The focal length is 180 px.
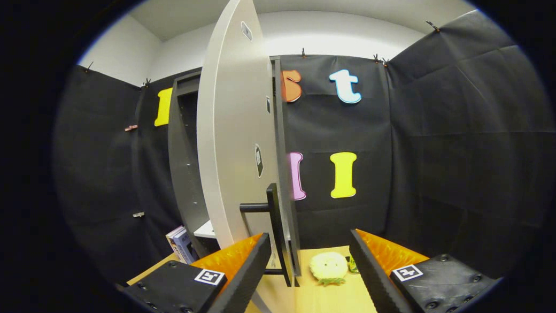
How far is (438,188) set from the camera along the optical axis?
1.901 ft

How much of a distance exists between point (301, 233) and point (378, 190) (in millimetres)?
593

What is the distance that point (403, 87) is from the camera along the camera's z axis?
2.550ft

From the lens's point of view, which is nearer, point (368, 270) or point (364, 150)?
point (368, 270)

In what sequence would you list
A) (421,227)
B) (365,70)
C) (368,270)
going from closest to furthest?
(368,270) → (421,227) → (365,70)

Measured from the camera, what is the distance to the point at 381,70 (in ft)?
3.01

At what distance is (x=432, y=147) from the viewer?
621 millimetres

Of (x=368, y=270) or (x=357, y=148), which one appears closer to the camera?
(x=368, y=270)

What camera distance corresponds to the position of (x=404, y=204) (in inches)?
32.28

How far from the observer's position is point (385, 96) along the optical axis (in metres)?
0.94

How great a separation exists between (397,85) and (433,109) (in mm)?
355

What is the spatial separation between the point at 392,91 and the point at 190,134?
3.874 feet

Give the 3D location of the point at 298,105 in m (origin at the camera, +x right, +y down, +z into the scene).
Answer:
(0.110, -0.348, 0.990)

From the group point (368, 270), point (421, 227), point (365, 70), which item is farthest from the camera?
point (365, 70)

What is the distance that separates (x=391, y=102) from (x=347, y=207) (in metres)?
0.85

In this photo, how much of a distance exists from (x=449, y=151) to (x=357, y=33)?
119.9 cm

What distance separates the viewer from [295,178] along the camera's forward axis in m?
1.01

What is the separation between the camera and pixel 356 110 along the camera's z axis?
3.158ft

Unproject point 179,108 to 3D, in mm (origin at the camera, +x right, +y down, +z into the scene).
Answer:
(-363, -194, 544)

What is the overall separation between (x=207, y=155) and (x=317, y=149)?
0.91m

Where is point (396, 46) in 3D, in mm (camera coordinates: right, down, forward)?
(906, -1069, 901)

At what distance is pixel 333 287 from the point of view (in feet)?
1.52

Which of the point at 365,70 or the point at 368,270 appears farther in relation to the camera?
the point at 365,70
